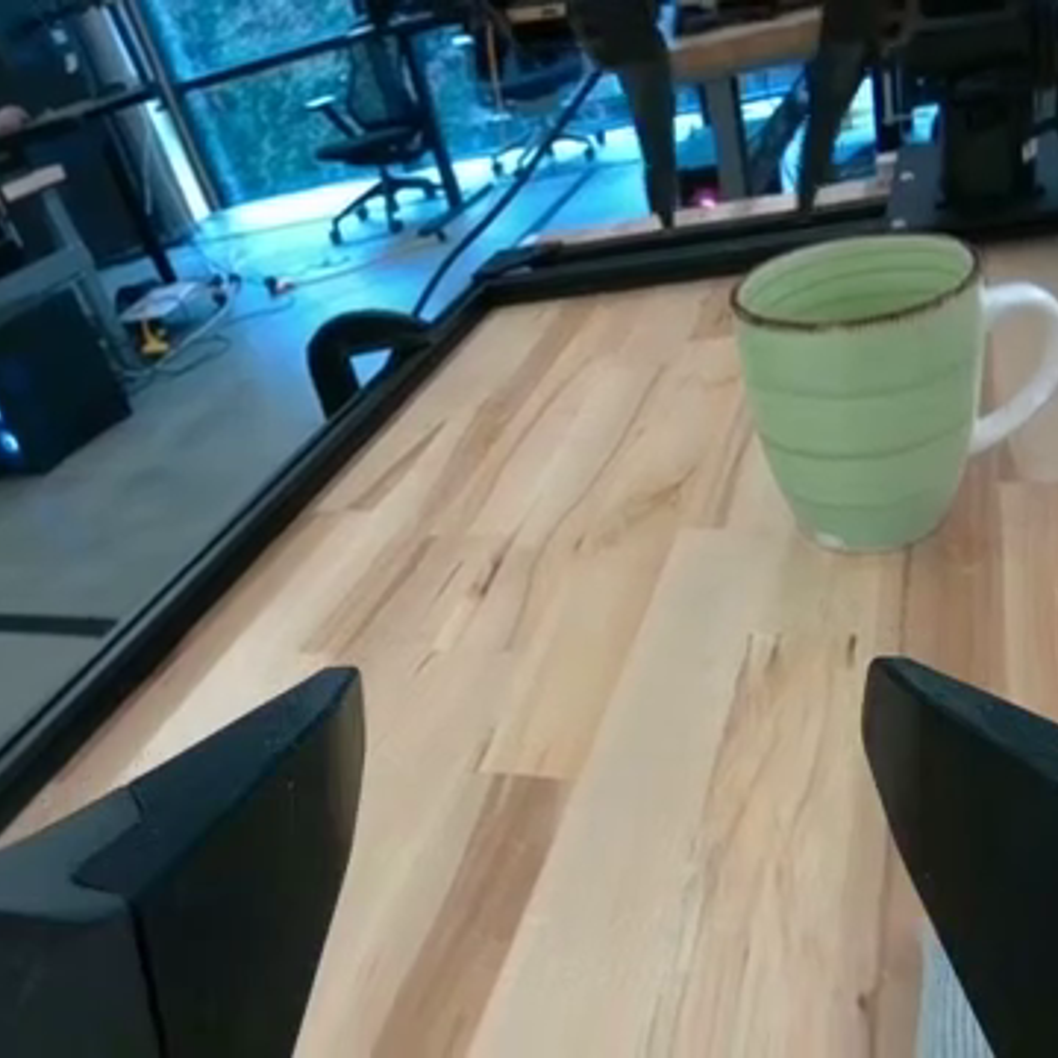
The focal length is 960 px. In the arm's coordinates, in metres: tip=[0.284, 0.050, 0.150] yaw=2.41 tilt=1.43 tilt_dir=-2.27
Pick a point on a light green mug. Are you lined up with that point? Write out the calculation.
Light green mug: pixel (900, 398)
Going straight down, the gripper lands: below the image
Gap right in the image: about 0.105 m
Gap up in the image: about 0.220 m
Image right, in the arm's axes = (cos(yaw), sin(yaw)) = (cos(2.41), sin(2.41)) = (-0.744, 0.668)
Image up, in the arm's axes = (-sin(yaw), cos(yaw)) = (-0.668, -0.744)
Move = gap right * image right + gap up * image up = 0.105 * (-0.744, 0.668) + 0.220 * (-0.668, -0.744) = (-0.225, -0.094) m
Goal = tip + move = (0.284, 0.050) + (-0.225, -0.094) = (0.059, -0.044) m
Length of the move = sqrt((-0.225)^2 + (-0.094)^2) = 0.244 m
Lined up (within 0.02 m)? 0.244 >= 0.02, so no
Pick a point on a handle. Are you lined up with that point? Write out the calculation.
Handle: pixel (1018, 407)
Going straight down, the gripper lands: below the image
Gap right in the image: about 0.167 m
Gap up in the image: about 0.269 m
Image right, in the arm's axes = (cos(yaw), sin(yaw)) = (cos(2.41), sin(2.41)) = (-0.744, 0.668)
Image up, in the arm's axes = (-sin(yaw), cos(yaw)) = (-0.668, -0.744)
Move = gap right * image right + gap up * image up = 0.167 * (-0.744, 0.668) + 0.269 * (-0.668, -0.744) = (-0.304, -0.089) m
Goal = tip + move = (0.284, 0.050) + (-0.304, -0.089) = (-0.020, -0.039) m
Length of the move = sqrt((-0.304)^2 + (-0.089)^2) = 0.317 m
Lined up (within 0.02 m)? 0.317 >= 0.02, so no
